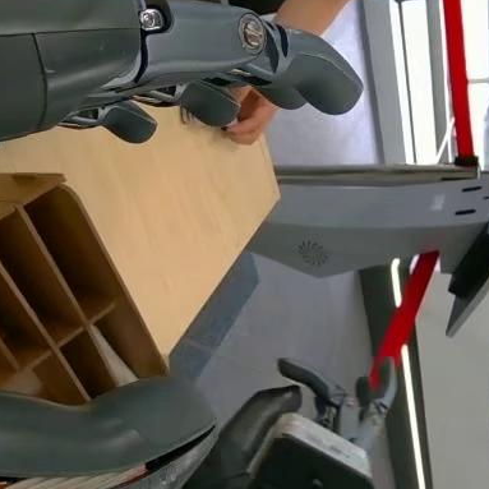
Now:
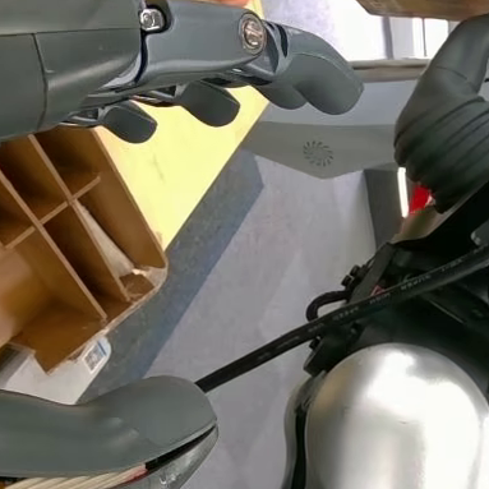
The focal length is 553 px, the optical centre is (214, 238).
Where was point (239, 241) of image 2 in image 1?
[234, 335]
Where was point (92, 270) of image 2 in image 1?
[101, 387]
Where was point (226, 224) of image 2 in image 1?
[222, 317]
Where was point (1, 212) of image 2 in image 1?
[20, 334]
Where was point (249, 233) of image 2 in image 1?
[244, 326]
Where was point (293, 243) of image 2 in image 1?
[287, 336]
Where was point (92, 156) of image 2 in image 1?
[108, 284]
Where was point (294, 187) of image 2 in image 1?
[289, 280]
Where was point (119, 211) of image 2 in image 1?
[130, 333]
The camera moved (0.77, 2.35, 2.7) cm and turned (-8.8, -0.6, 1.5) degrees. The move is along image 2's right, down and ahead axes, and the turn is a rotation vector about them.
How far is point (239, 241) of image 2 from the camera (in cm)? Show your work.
Same point in image 1: (234, 335)
Lens distortion: small
Without the rotation = (234, 335) rotated by (8.8, 0.6, -1.5) degrees = (241, 249)
Shift in y = 249 - 241 = 8 px, too small to triangulate
Depth by eye: about 190.9 cm
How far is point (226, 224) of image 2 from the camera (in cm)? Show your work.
Same point in image 1: (222, 317)
Lens distortion: small
Without the rotation = (222, 317) rotated by (8.8, 0.6, -1.5) degrees = (229, 231)
Shift in y = 231 - 224 = 7 px, too small to triangulate
Depth by eye: about 182.9 cm
